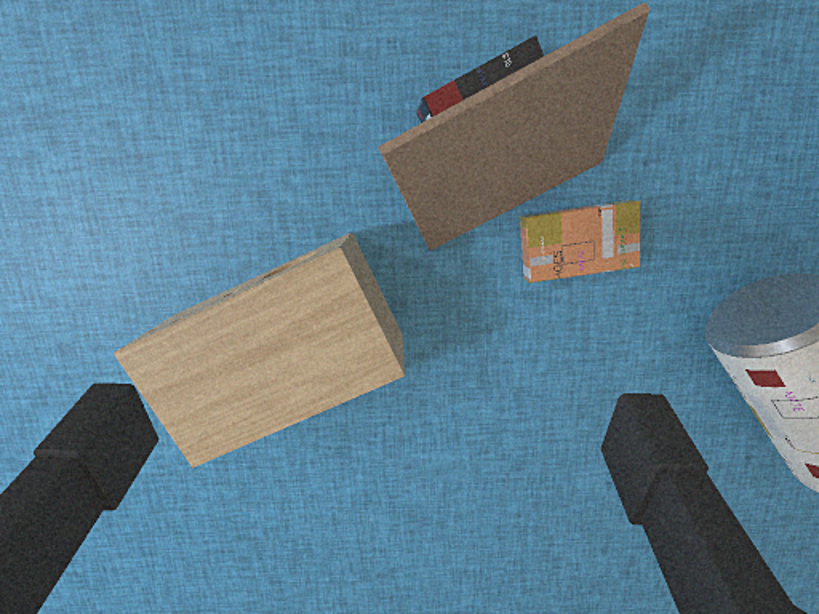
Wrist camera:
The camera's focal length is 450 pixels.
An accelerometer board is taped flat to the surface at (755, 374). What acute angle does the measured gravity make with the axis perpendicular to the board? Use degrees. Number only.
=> 63
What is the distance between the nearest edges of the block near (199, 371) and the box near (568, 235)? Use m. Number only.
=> 0.080
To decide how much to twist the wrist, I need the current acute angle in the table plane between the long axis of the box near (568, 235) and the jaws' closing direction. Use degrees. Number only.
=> 8
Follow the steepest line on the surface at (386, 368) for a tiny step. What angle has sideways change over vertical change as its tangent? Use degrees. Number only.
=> 90
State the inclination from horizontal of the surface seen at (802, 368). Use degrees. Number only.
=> 28
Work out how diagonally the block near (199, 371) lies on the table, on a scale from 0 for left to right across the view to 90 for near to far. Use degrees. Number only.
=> 24
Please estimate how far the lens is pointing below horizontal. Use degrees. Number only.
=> 74
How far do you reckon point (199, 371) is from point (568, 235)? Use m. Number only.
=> 0.203
